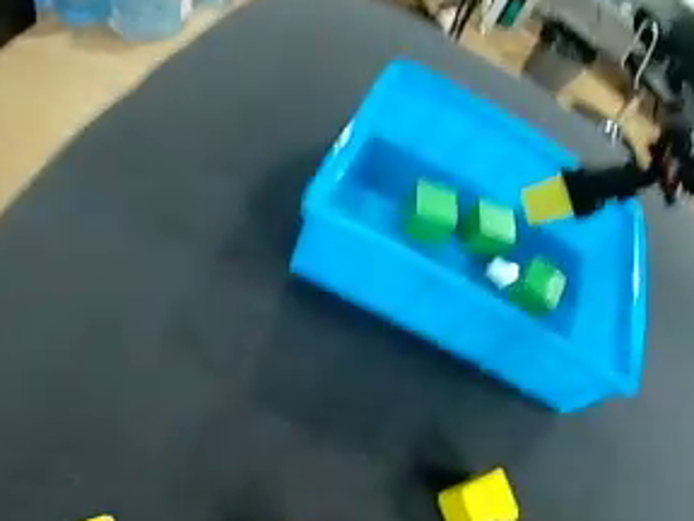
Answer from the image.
What distance is pixel (295, 102) from the camera at?
Answer: 413 mm.
What distance is pixel (512, 435) from the camera at?
Answer: 311 mm.
What distance is pixel (618, 15) from the camera at?
Answer: 1913 mm.
What distance is pixel (73, 235) from the camera at?
Answer: 292 mm.
What distance is pixel (683, 457) from the camera at?
Answer: 351 mm.
